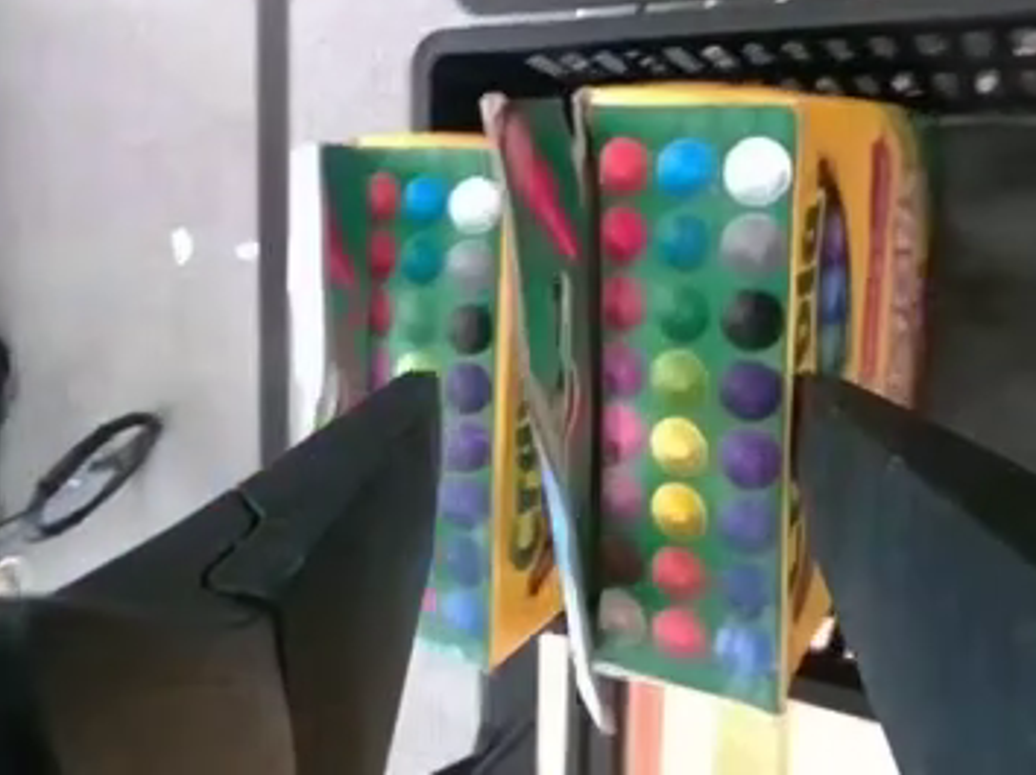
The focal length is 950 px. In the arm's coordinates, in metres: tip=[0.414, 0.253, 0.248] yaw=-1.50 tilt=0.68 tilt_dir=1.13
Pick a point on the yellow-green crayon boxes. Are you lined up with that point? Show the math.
Yellow-green crayon boxes: at (692, 396)
Spot straight below the gripper: (649, 414)
Offset right in the image ≈ 0.005 m
Offset up in the image ≈ 0.003 m
Image right, in the arm's axes = (cos(yaw), sin(yaw)) = (cos(-1.50), sin(-1.50)) = (0.071, -0.997)
Image up, in the arm's axes = (-sin(yaw), cos(yaw)) = (0.997, 0.071)
Move = offset right · image right + offset up · image up = 0.005 · (0.071, -0.997) + 0.003 · (0.997, 0.071) = (0.003, -0.005) m
New position = tip + move = (0.414, 0.253) + (0.003, -0.005) = (0.417, 0.248) m
Length of the move = √(0.003² + (-0.005)²) = 0.006 m
Lined up (within 0.02 m)? 0.006 < 0.02, so yes
